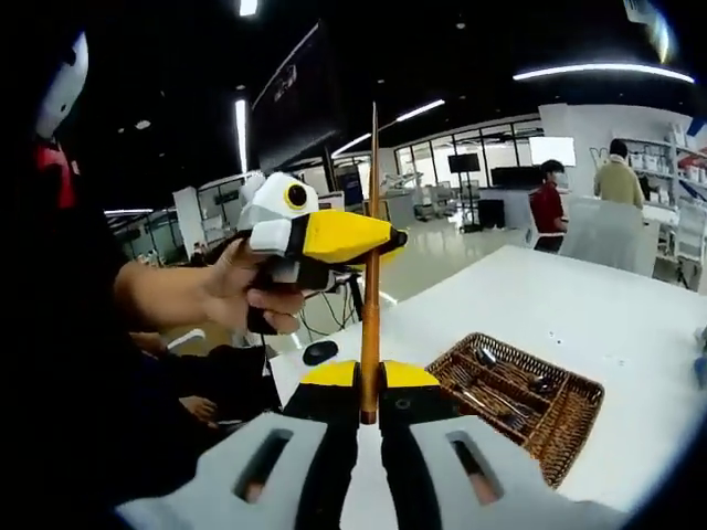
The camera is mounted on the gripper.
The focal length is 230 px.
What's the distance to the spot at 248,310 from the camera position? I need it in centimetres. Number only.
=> 20.8
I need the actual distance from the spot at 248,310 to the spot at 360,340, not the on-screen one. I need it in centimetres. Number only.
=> 46.4
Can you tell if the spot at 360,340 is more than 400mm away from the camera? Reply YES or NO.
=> YES
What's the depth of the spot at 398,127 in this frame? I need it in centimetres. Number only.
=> 572.4
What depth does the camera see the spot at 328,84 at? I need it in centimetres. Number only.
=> 41.5
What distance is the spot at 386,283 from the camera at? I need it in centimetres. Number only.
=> 301.8
